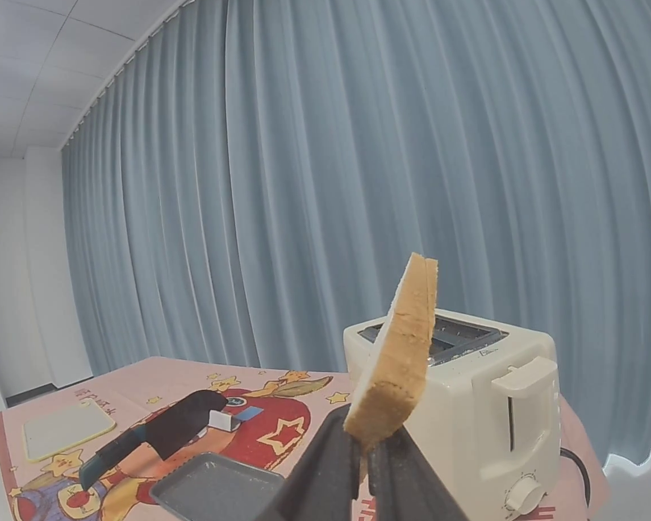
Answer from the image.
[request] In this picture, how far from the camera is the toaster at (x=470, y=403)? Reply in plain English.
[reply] The depth is 0.158 m.
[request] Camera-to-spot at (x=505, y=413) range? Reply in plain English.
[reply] 0.161 m or so.
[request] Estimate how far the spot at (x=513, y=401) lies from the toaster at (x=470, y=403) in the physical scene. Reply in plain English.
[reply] 0.038 m or so.
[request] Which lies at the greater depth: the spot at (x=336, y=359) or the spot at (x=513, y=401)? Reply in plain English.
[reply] The spot at (x=336, y=359) is further.
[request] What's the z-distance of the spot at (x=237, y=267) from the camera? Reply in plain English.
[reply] About 1.388 m.
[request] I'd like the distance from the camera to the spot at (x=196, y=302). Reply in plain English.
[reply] Close to 1.624 m.
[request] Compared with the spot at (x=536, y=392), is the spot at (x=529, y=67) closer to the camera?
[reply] no
